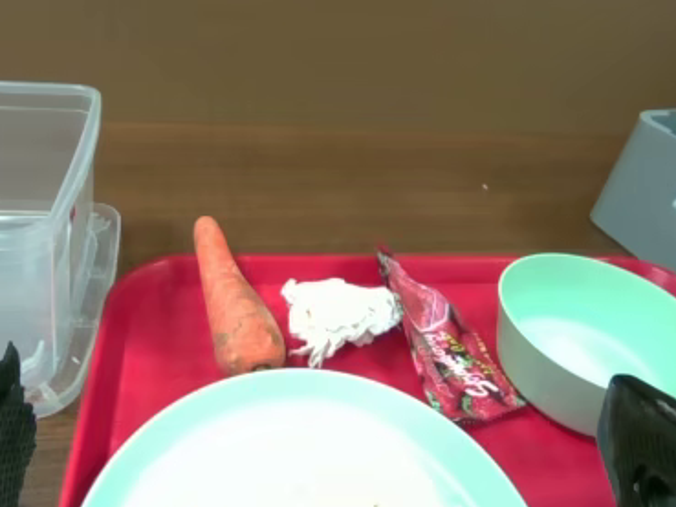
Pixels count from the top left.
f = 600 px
Tap the red snack wrapper on its left side, camera view. Does the red snack wrapper end up closer or farther, relative to the white tissue? Farther
If someone accidentally deleted half the image and the red snack wrapper vanished, which half went, right or left? Right
Measuring distance in pixels from the image's bottom edge, which of the white tissue or the red snack wrapper is farther? The white tissue
